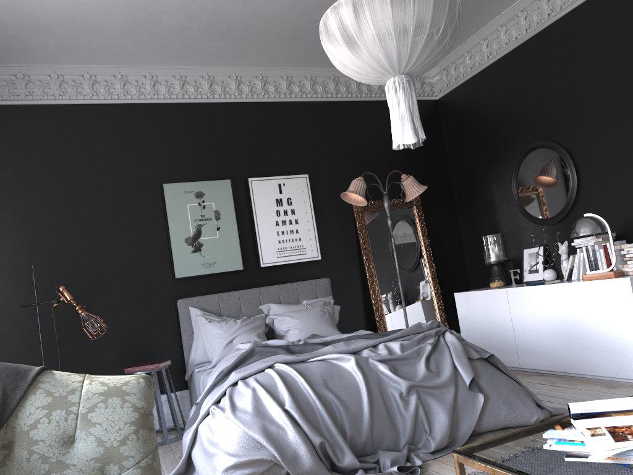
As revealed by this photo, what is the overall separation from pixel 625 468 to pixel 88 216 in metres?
5.45

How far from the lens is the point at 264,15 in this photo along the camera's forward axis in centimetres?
539

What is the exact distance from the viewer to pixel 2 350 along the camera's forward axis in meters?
5.32

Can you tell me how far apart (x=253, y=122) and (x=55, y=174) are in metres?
2.27

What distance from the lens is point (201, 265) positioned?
608cm

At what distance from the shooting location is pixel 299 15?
550 cm

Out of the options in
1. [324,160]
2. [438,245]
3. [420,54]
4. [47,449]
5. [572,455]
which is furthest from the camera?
[438,245]

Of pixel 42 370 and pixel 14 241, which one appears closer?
pixel 42 370

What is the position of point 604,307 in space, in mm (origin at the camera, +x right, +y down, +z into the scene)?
(2472, 502, 4698)

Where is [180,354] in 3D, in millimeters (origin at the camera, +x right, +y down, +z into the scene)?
(-1472, 1147, 5920)

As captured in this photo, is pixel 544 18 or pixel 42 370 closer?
pixel 42 370

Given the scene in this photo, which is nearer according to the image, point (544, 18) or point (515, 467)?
point (515, 467)

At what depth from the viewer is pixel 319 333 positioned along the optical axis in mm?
5659

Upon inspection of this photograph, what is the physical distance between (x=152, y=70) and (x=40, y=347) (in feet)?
10.4

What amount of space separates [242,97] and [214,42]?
2.82ft

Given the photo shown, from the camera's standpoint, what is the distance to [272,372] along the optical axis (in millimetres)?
3697

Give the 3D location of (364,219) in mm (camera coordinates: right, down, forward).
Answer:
(602, -367, 6882)

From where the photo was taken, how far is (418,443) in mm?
3622

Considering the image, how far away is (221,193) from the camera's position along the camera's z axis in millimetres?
6267

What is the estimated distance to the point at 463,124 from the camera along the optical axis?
716 cm

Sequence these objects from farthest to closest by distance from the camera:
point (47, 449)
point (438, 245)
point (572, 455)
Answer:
point (438, 245)
point (47, 449)
point (572, 455)

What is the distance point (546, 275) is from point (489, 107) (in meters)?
2.27

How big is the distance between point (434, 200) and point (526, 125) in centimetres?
161
